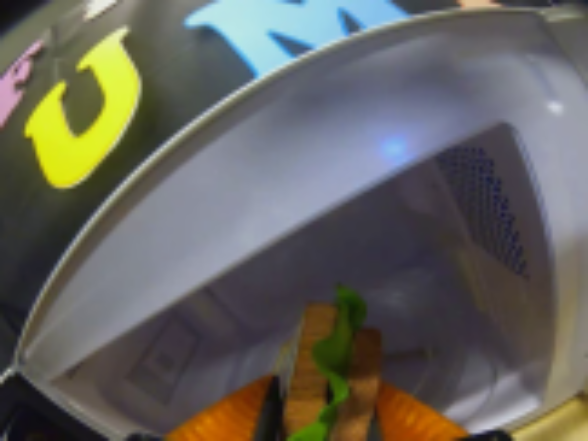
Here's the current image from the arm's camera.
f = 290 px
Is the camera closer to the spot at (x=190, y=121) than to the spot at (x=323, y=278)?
no
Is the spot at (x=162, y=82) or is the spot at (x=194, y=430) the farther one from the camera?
the spot at (x=162, y=82)
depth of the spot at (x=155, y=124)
approximately 36.6 centimetres
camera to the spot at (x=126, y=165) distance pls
approximately 37.4 centimetres
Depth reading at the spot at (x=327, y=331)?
approximately 11.7 centimetres
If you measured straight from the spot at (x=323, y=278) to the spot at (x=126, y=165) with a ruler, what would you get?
approximately 34.9 centimetres
